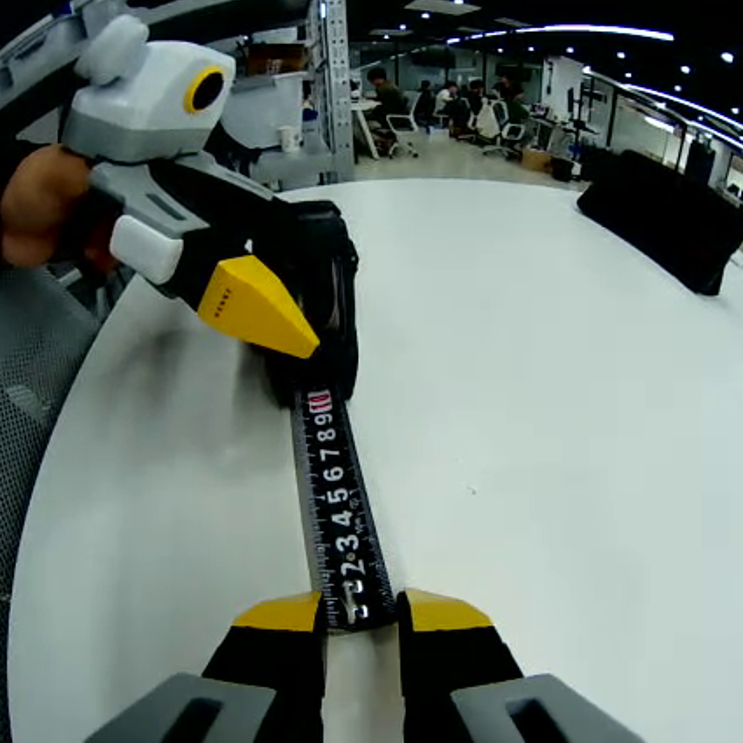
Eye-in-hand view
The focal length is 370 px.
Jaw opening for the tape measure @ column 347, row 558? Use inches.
0.9in

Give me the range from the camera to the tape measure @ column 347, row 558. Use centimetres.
12.2cm

